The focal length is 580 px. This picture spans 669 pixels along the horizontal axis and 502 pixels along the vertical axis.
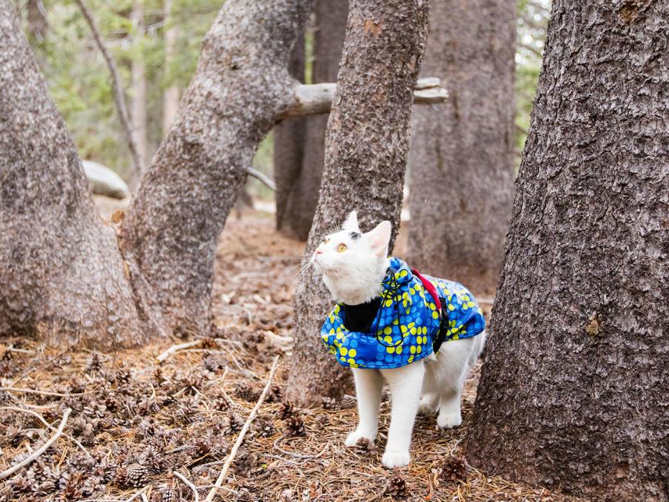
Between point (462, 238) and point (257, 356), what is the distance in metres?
2.99

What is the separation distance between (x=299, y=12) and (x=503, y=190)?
10.2 ft

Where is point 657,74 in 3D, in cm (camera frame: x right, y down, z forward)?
(108, -59, 199)

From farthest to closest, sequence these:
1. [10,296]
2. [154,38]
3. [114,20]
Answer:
[154,38] → [114,20] → [10,296]

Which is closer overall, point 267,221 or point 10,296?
point 10,296

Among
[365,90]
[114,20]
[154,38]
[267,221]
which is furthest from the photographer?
[267,221]

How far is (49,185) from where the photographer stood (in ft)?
11.9

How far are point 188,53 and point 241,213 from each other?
435 cm

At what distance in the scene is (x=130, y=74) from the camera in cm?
1587

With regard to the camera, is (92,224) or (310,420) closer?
(310,420)

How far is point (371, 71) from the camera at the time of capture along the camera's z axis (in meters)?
2.90

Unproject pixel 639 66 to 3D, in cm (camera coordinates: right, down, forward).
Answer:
(103, -63, 201)

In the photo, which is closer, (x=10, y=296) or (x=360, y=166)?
(x=360, y=166)

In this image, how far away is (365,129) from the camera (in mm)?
2927

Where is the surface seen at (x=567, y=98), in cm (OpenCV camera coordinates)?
(85, -56, 216)

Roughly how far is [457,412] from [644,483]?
0.97 m

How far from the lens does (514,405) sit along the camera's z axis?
229cm

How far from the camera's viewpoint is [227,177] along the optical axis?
12.9 ft

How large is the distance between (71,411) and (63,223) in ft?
4.16

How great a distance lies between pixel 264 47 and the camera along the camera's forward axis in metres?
3.93

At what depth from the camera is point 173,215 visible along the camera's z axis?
387cm

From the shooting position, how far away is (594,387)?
2.10m

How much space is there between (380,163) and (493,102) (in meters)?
3.68
